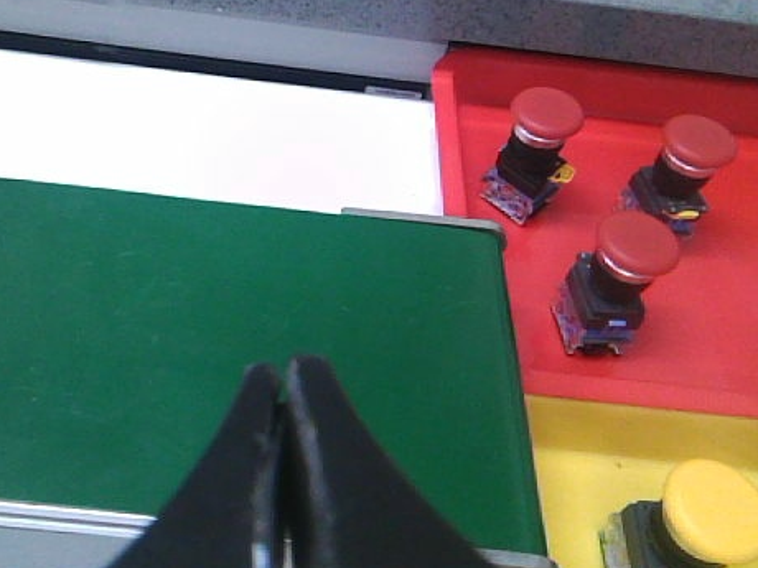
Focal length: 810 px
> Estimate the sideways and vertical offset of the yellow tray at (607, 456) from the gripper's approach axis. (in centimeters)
The sideways and vertical offset from the gripper's axis to the yellow tray at (607, 456) is 15 cm to the right and 18 cm down.
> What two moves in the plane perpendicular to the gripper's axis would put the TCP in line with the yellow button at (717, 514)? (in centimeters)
Aligning the claw with the yellow button at (717, 514) in the gripper's own frame takes 15 cm to the right and 13 cm down.
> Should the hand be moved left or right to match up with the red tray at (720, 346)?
Looks like right.
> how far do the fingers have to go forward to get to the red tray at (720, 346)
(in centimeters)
About 28 cm, forward only.
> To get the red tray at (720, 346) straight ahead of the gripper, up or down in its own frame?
In the gripper frame, the vertical direction toward the red tray at (720, 346) is down.
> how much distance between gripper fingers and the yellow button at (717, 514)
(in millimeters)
approx 245 mm
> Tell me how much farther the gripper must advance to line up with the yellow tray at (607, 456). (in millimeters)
Roughly 221 mm ahead of the tips.
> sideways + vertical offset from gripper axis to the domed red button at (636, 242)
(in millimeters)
Shift 159 mm to the right and 77 mm down.
